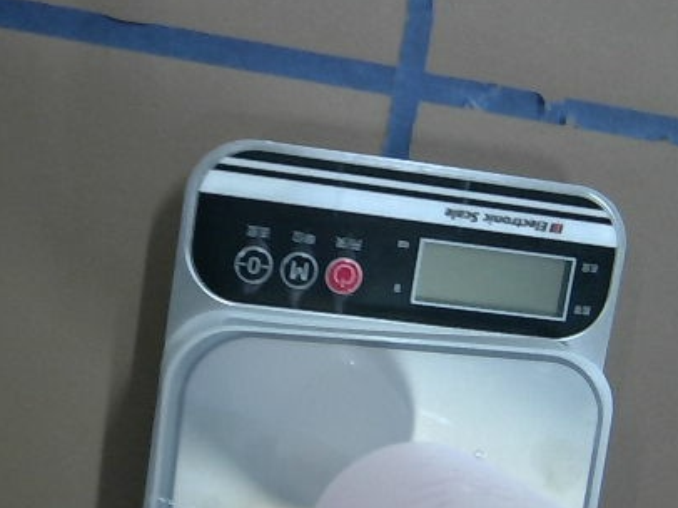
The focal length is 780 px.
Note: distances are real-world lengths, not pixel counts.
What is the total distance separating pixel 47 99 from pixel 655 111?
0.694ft

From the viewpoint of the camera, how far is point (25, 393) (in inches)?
9.81

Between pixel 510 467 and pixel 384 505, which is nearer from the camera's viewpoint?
pixel 384 505

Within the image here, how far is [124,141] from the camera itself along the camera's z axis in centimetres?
24.9

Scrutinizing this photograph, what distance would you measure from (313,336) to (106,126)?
9.6 cm

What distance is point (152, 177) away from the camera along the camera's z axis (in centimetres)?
25.2

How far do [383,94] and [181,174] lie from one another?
0.07 metres

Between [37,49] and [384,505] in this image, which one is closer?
[384,505]

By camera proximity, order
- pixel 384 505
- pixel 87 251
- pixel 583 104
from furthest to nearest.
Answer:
1. pixel 583 104
2. pixel 87 251
3. pixel 384 505

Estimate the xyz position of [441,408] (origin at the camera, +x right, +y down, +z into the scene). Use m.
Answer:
(0.032, 0.049, 0.249)

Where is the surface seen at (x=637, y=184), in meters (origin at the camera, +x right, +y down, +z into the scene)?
(0.107, -0.025, 0.293)

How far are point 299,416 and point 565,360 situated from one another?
0.09m

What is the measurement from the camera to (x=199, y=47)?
252 mm

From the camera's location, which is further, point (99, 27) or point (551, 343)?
point (551, 343)

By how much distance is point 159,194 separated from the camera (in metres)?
0.25

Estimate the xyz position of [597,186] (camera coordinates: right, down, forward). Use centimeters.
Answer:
(9.2, -2.4, 28.9)

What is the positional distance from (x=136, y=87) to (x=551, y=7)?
0.15 m

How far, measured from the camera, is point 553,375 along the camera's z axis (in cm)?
25.7

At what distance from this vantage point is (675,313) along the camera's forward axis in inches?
11.87

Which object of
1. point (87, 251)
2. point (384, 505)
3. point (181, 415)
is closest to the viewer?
point (384, 505)

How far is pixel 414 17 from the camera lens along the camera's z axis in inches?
10.54

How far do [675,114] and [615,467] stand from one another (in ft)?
0.43

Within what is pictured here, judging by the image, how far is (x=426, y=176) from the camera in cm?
25.2
